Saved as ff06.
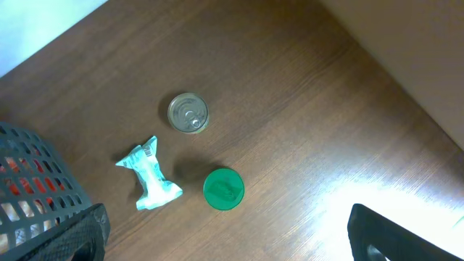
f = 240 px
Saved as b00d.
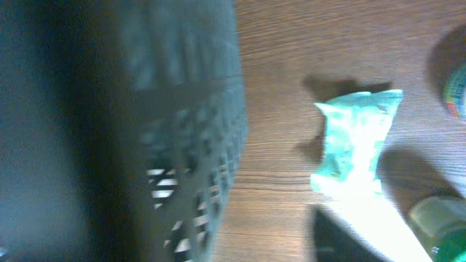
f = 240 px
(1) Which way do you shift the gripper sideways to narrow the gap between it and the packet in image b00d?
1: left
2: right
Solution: 2: right
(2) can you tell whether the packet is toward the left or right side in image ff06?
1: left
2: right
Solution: 1: left
